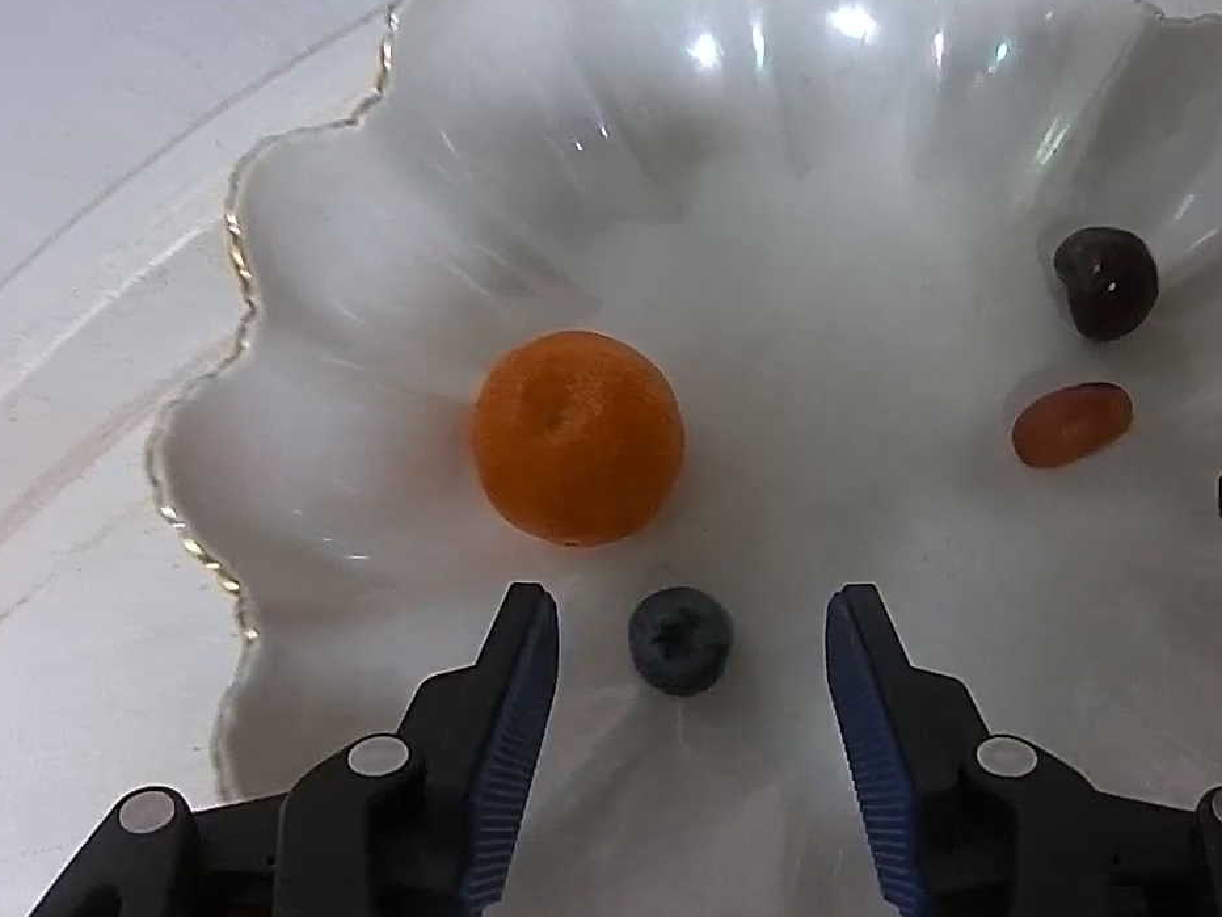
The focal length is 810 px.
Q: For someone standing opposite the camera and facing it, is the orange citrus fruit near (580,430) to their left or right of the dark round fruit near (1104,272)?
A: right
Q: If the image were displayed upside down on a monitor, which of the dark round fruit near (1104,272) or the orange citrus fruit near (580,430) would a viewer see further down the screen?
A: the dark round fruit
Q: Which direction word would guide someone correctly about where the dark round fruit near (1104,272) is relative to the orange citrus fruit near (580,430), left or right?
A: right
